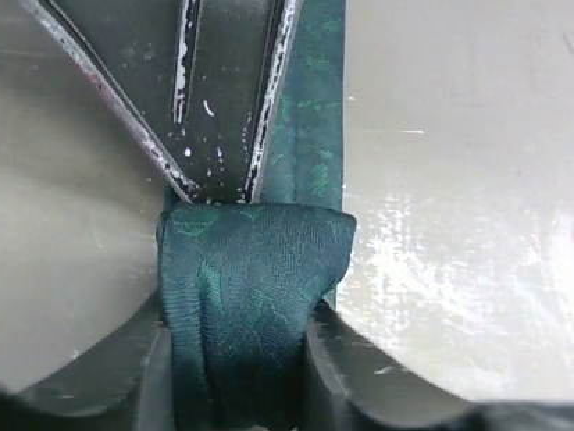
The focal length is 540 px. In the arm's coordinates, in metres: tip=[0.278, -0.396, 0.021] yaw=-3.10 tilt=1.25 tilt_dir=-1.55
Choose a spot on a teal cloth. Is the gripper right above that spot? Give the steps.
Teal cloth: at (246, 270)
Going straight down, the gripper lands at: (239, 291)
Error right in the image ~ -0.001 m
Error up in the image ~ -0.005 m (as if seen from straight overhead; perspective puts the point's pixel above the landing spot)
Image right, in the arm's axes = (cos(yaw), sin(yaw)) = (cos(-3.10), sin(-3.10)) = (-0.999, -0.042)
Image up, in the arm's axes = (-sin(yaw), cos(yaw)) = (0.042, -0.999)
Move = error right * image right + error up * image up = -0.001 * (-0.999, -0.042) + (-0.005) * (0.042, -0.999) = (0.001, 0.005) m
New position = tip + move = (0.278, -0.396) + (0.001, 0.005) = (0.279, -0.391) m
Distance to move = sqrt(0.001**2 + 0.005**2) = 0.005 m
Lined up (within 0.02 m)? 0.005 < 0.02, so yes
